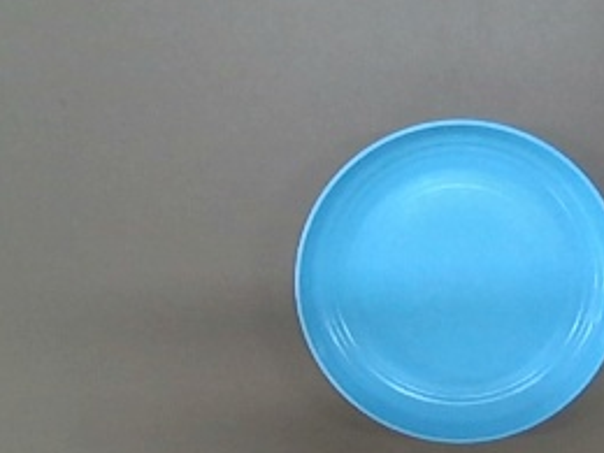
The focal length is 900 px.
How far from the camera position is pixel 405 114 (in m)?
0.55

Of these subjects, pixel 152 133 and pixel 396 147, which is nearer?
pixel 396 147

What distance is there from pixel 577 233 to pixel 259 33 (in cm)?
22.7

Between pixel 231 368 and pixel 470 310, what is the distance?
0.16 meters

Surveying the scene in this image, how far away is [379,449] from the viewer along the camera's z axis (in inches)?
22.71

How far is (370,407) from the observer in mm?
549

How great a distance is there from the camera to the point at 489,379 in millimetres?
551

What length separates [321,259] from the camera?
0.55 metres

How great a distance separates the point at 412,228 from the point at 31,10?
0.27 m

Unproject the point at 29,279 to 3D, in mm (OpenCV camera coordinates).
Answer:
(-171, 34, 595)

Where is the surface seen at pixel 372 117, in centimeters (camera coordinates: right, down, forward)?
(4.4, -6.6, 55.1)

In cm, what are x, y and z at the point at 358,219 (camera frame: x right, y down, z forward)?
(3.6, -0.4, 54.8)

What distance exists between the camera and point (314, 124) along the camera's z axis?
1.826ft

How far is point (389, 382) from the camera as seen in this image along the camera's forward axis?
1.828 feet

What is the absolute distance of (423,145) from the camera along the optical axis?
20.98 inches

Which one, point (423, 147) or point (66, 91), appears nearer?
point (423, 147)

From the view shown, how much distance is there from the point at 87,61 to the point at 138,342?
0.584 ft

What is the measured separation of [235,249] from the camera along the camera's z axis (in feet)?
1.88

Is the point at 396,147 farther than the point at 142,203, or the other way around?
the point at 142,203

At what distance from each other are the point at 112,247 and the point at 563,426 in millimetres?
308

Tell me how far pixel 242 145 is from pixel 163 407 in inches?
6.99
